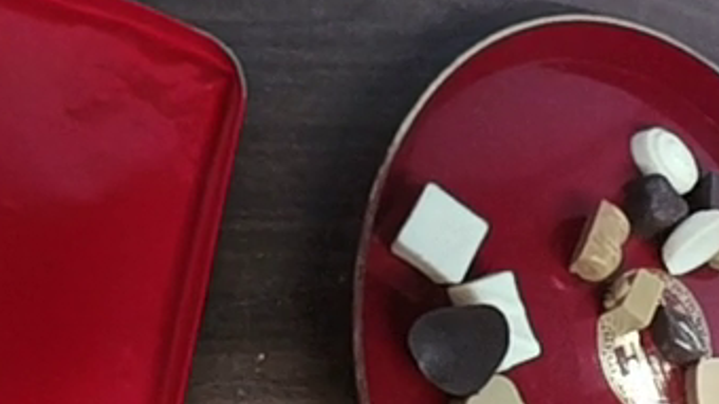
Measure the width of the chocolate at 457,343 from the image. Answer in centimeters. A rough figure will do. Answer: I'd put it at 3 cm.
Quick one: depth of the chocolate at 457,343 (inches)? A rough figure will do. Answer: Roughly 9 in.
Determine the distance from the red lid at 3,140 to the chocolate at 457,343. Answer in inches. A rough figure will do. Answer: roughly 6 in
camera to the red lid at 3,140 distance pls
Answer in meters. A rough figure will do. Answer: Roughly 0.20 m from the viewpoint.
